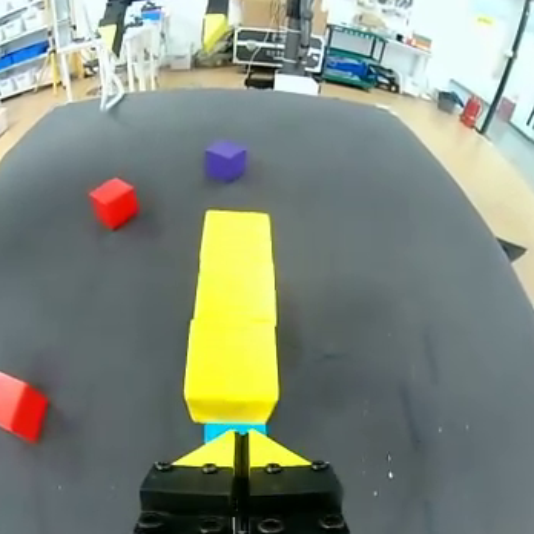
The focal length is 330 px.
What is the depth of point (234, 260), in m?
0.130
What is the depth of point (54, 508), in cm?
13.7
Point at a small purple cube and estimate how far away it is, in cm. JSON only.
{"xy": [224, 157], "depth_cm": 28.9}
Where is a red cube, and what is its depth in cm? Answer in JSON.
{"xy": [115, 200], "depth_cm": 24.3}
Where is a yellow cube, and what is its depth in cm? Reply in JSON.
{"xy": [232, 356], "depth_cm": 10.2}
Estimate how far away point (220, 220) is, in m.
0.142
